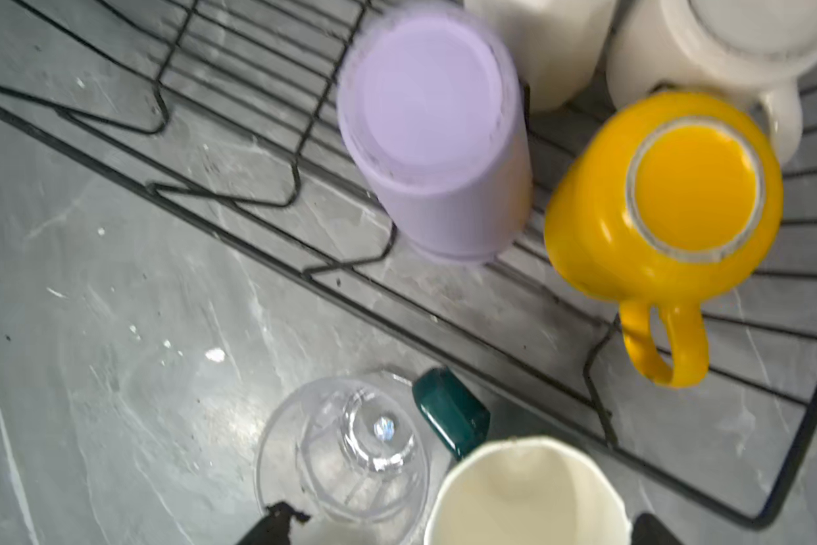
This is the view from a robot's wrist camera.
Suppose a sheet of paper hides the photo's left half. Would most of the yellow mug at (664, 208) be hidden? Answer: no
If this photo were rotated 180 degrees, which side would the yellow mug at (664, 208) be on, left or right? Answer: left
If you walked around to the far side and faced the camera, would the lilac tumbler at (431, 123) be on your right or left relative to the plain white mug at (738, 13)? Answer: right
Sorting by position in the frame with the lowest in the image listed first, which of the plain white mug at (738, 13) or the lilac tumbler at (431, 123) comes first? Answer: the lilac tumbler
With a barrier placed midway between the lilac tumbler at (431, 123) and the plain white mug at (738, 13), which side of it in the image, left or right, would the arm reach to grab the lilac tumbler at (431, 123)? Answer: left
